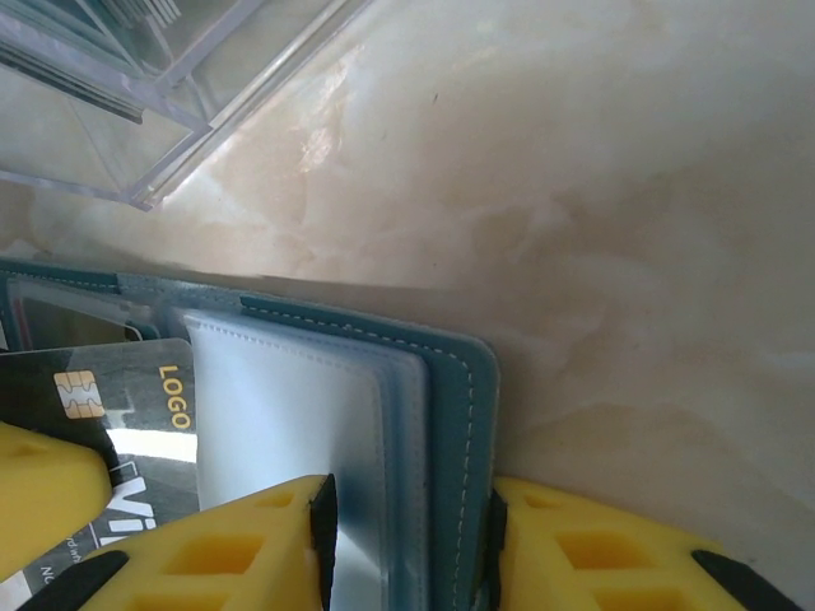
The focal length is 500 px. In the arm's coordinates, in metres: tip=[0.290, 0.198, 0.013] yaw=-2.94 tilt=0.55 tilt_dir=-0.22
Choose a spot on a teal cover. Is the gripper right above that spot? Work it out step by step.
Teal cover: pixel (456, 382)
Spot straight below the gripper: (411, 500)
Error right in the image ≈ 0.008 m
Error up in the image ≈ 0.025 m
Image right, in the arm's axes = (cos(yaw), sin(yaw)) = (cos(-2.94), sin(-2.94)) = (-0.980, -0.200)
Image up, in the arm's axes = (-sin(yaw), cos(yaw)) = (0.200, -0.980)
Move = error right × image right + error up × image up = 0.008 × (-0.980, -0.200) + 0.025 × (0.200, -0.980) = (-0.003, -0.026) m
New position = tip + move = (0.290, 0.198) + (-0.003, -0.026) = (0.287, 0.172) m
Distance to move = √((-0.003)² + (-0.026)²) = 0.026 m
Lined up (within 0.02 m)? 0.026 ≥ 0.02, so no
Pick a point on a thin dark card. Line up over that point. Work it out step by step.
Thin dark card: pixel (115, 410)
Spot straight below the gripper: (411, 500)
Error right in the image ≈ -0.072 m
Error up in the image ≈ 0.008 m
Image right, in the arm's axes = (cos(yaw), sin(yaw)) = (cos(-2.94), sin(-2.94)) = (-0.980, -0.200)
Image up, in the arm's axes = (-sin(yaw), cos(yaw)) = (0.200, -0.980)
Move = error right × image right + error up × image up = -0.072 × (-0.980, -0.200) + 0.008 × (0.200, -0.980) = (0.072, 0.007) m
New position = tip + move = (0.290, 0.198) + (0.072, 0.007) = (0.362, 0.205) m
Distance to move = √(0.072² + 0.007²) = 0.072 m
Lined up before moving (within 0.02 m)? 0.072 ≥ 0.02, so no
